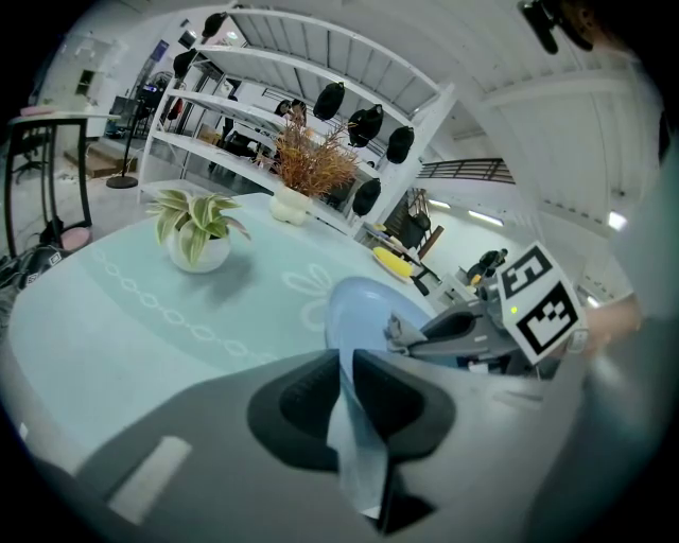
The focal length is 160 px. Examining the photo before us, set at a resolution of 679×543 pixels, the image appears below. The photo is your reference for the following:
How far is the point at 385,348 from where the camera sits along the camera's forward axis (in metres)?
0.194

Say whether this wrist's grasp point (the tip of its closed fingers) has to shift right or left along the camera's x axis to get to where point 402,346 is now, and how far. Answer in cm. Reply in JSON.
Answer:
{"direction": "right", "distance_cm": 6.6}

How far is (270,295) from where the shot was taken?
16.9 cm

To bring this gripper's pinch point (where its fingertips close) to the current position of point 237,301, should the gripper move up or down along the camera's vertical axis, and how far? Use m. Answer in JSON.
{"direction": "up", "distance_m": 0.023}

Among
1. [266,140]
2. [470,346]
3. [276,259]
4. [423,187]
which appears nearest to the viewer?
[470,346]

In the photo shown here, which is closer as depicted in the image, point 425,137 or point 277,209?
point 277,209

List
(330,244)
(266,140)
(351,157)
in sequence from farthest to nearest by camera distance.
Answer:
(266,140)
(330,244)
(351,157)

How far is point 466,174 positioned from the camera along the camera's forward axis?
3643 millimetres

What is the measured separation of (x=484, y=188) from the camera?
315.4 centimetres

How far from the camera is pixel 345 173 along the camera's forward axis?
1.143 feet

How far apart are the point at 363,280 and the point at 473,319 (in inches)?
6.70

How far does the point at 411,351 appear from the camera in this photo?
0.603ft

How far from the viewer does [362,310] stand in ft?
0.771

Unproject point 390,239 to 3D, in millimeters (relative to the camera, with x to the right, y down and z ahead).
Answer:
(382, -257, 1283)

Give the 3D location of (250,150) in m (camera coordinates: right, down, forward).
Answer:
(-1.480, -1.898, 1.952)

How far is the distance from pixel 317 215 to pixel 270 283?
1007 millimetres

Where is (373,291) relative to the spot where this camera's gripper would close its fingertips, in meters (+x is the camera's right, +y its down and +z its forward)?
(0.044, -0.016, 0.170)

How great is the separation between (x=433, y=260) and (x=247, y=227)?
5590mm

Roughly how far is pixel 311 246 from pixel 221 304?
0.242 meters

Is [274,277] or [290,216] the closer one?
[274,277]

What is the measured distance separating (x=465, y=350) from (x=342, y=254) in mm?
341

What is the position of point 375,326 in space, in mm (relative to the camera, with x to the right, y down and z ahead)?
(44, 82, 223)

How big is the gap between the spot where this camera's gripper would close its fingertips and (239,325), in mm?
101

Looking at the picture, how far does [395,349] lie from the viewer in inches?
7.23

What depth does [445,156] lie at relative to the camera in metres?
4.257

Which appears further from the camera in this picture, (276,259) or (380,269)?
(380,269)

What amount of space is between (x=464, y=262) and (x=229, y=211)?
17.214 feet
